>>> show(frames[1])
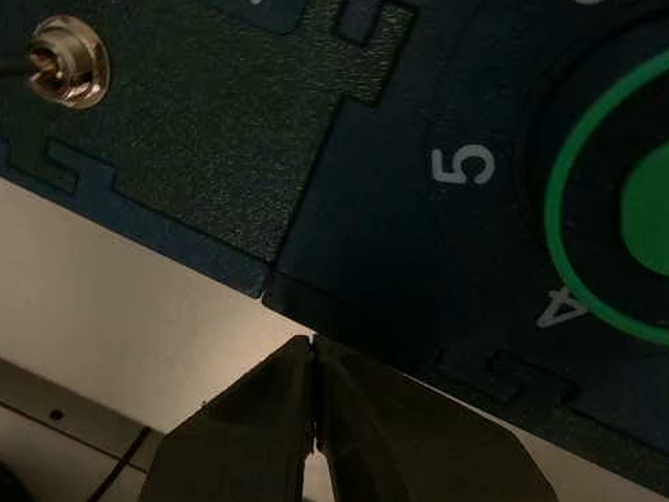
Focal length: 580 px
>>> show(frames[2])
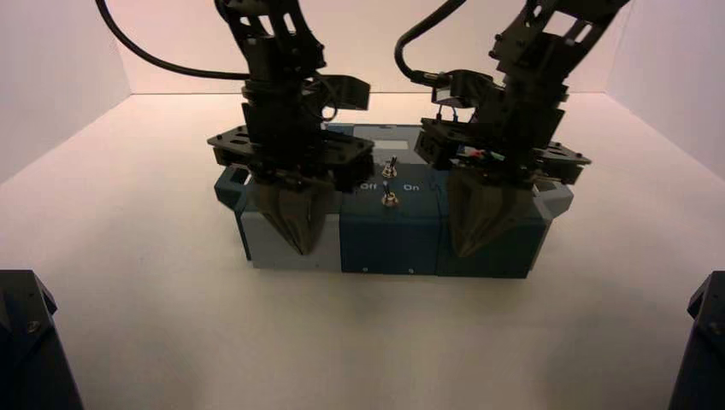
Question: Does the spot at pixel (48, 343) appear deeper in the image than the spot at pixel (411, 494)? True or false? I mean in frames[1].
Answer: True

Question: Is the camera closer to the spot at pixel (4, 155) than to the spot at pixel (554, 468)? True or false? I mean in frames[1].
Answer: True

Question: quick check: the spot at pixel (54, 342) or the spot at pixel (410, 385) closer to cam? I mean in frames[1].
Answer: spot at pixel (410, 385)

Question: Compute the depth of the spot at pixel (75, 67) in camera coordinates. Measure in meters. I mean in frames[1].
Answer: 0.104

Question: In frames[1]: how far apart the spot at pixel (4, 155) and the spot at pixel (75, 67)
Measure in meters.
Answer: 0.034

